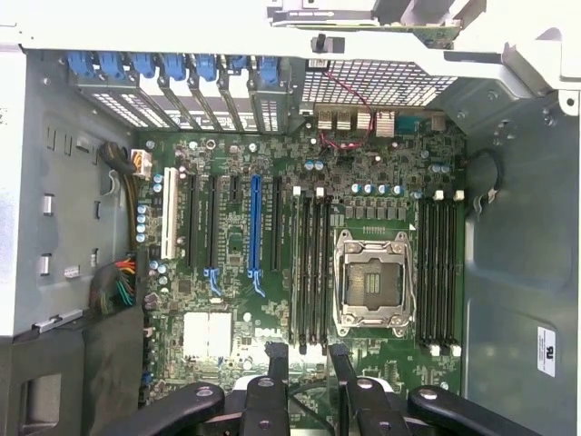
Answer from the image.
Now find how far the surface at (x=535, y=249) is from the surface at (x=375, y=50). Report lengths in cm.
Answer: 18.6 centimetres.
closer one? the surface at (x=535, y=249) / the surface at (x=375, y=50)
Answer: The surface at (x=375, y=50).
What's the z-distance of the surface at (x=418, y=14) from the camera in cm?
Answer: 37.0 centimetres.
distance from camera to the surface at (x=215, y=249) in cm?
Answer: 34.4 centimetres.
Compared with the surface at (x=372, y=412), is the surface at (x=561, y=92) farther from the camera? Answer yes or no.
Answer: Yes.
